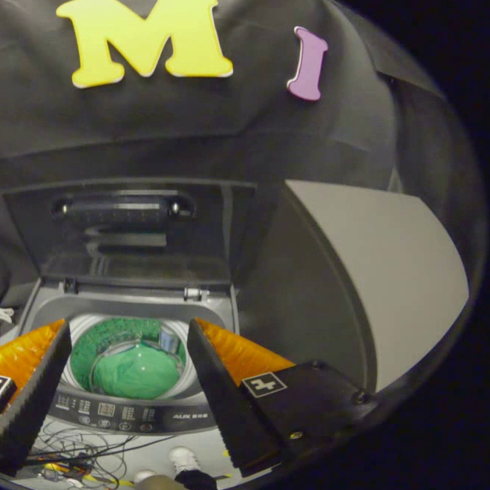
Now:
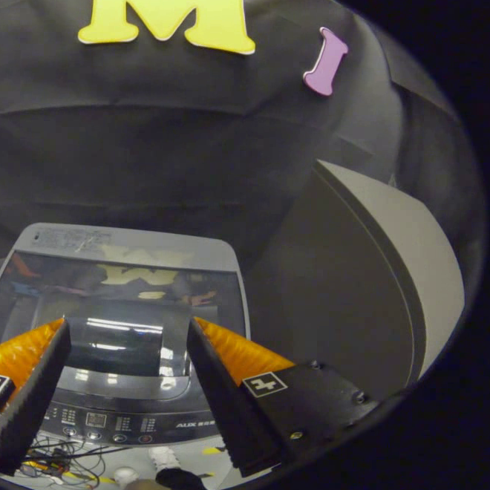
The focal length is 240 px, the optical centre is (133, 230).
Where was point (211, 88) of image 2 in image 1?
[201, 114]
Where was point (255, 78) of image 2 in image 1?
[240, 97]
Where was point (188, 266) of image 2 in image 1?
moved
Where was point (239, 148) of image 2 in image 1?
[237, 166]
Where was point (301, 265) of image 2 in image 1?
[281, 277]
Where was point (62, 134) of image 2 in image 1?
[75, 170]
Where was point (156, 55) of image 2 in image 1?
[144, 89]
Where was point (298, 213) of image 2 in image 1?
[277, 231]
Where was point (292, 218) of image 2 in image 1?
[272, 236]
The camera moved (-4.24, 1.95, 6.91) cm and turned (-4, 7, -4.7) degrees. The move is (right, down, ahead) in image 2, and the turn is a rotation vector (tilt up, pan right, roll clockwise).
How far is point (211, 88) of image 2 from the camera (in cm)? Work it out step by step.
In image 1: (201, 114)
Lens distortion: too large to triangulate
Depth ≈ 41.2 cm
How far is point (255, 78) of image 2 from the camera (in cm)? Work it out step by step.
In image 1: (240, 97)
Lens distortion: too large to triangulate
Depth ≈ 37.8 cm
